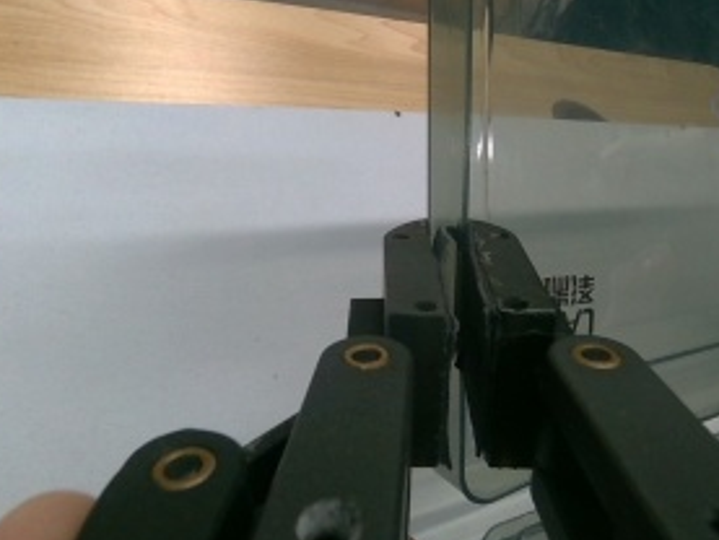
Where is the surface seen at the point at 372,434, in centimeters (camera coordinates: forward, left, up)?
(6.1, -0.1, -1.8)

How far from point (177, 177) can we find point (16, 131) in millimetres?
44

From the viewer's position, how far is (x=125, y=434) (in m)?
0.126

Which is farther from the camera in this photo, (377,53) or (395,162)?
(377,53)

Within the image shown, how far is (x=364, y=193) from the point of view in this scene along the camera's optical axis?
7.65 inches

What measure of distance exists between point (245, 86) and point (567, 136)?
140mm

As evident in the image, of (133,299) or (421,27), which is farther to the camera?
(421,27)

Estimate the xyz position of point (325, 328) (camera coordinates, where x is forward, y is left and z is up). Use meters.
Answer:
(0.158, 0.009, -0.016)

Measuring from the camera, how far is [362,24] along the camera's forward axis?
30.1 cm

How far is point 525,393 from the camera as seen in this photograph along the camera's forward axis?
8.1 cm

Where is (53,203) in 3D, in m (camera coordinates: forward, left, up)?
(0.151, 0.080, 0.017)

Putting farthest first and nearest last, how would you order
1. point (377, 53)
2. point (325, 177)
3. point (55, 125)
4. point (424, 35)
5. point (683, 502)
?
point (424, 35), point (377, 53), point (325, 177), point (55, 125), point (683, 502)

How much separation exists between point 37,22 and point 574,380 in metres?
0.235

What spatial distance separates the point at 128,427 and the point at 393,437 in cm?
8.7

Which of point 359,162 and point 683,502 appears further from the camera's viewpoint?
point 359,162

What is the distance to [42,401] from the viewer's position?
124 millimetres

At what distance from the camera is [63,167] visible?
0.159 m

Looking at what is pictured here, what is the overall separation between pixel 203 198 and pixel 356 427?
0.122 m

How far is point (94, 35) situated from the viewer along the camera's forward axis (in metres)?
0.224

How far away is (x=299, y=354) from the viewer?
15.1cm

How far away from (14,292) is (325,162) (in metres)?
0.102

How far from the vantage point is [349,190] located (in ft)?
0.632

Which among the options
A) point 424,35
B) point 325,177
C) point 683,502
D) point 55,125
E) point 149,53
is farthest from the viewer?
point 424,35
